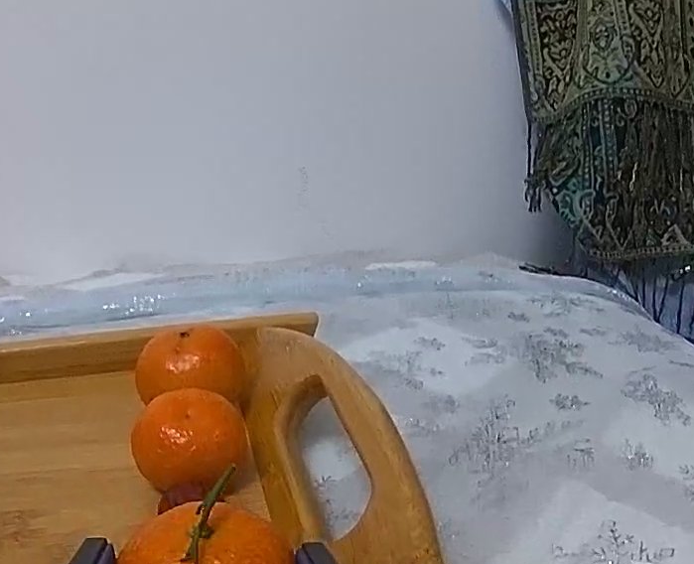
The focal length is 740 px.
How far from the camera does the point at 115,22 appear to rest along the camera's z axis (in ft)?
2.054

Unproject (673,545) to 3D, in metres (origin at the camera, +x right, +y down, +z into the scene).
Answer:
(0.114, 0.083, 0.221)

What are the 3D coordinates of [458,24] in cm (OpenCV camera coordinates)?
(11.7, -25.6, 70.3)

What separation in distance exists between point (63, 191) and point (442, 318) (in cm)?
39.6

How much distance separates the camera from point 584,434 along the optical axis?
0.293m

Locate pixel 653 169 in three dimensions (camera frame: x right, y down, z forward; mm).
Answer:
(276, -105, 616)

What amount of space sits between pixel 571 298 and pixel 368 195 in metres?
0.269

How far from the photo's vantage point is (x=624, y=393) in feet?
1.101

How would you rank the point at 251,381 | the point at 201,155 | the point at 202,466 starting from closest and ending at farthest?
the point at 202,466 < the point at 251,381 < the point at 201,155

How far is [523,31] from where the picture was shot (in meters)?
0.684

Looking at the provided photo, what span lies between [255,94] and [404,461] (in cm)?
53.9

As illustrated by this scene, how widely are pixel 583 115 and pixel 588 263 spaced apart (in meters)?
0.127

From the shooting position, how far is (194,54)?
65.2 centimetres

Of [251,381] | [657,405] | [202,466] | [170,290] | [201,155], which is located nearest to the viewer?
[202,466]

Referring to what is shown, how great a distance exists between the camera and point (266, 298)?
0.478m

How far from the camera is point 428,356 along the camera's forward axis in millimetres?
374

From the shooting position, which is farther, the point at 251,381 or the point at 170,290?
the point at 170,290

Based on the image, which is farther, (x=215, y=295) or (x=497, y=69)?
(x=497, y=69)

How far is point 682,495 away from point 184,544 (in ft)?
0.669

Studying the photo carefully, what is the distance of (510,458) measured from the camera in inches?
10.75

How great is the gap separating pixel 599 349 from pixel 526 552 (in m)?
0.206

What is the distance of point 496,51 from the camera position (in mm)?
718

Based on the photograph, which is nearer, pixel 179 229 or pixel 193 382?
pixel 193 382
